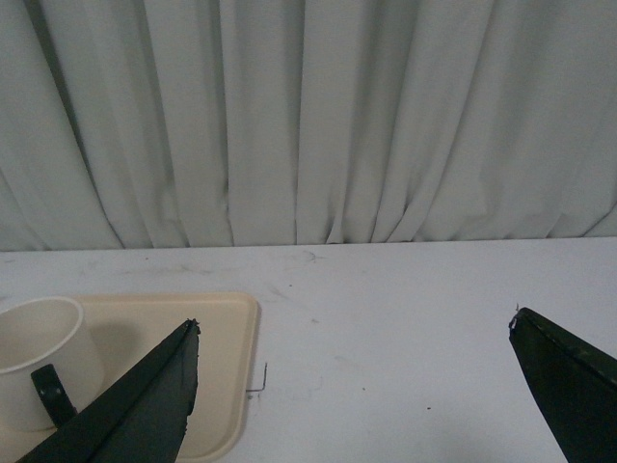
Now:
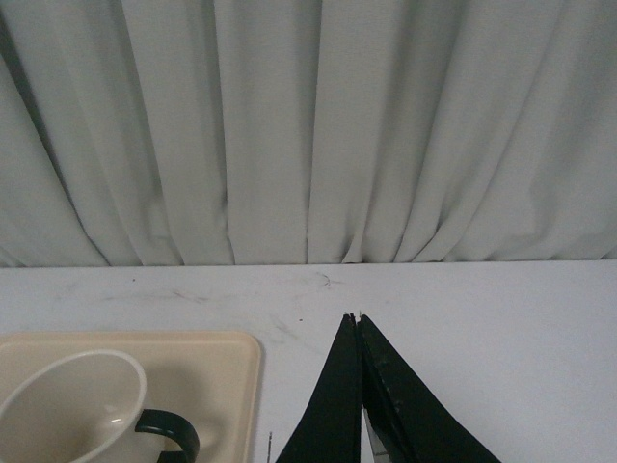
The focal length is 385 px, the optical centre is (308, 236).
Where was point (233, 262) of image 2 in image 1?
[232, 244]
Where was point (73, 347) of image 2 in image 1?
[100, 307]
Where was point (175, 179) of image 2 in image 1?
[186, 168]
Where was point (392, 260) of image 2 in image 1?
[369, 241]
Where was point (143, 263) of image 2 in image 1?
[153, 246]
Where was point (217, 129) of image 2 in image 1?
[221, 126]
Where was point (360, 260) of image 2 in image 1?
[341, 241]
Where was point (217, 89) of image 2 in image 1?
[221, 93]
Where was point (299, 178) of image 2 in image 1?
[288, 167]
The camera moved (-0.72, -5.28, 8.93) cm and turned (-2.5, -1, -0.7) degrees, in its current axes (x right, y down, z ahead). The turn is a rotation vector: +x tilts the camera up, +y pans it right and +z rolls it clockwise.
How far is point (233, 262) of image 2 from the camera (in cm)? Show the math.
In image 1: (232, 244)
Lens distortion: small
Without the rotation = (232, 244) rotated by (2.5, 1, 0.7) degrees = (239, 226)
Disparity in y = 226 - 262 = -36 px
Pixels from centre = 226 - 236 = -10 px
Depth = (focal length × move down - pixels from centre × move ahead) / disparity = (385 × (-5.28) - (-10) × 8.93) / (-36) = (-2032.8 - (-89.3)) / (-36) = -1943.5 / (-36) = 54.0 cm
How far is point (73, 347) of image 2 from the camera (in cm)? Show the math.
In image 1: (100, 307)
Lens distortion: small
Without the rotation = (100, 307) rotated by (2.5, 1, 0.7) degrees = (109, 287)
Disparity in y = 287 - 347 = -60 px
Pixels from centre = 287 - 236 = 51 px
Depth = (focal length × move down - pixels from centre × move ahead) / disparity = (385 × (-5.28) - 51 × 8.93) / (-60) = (-2032.8 - 455.43) / (-60) = -2488.23 / (-60) = 41.5 cm
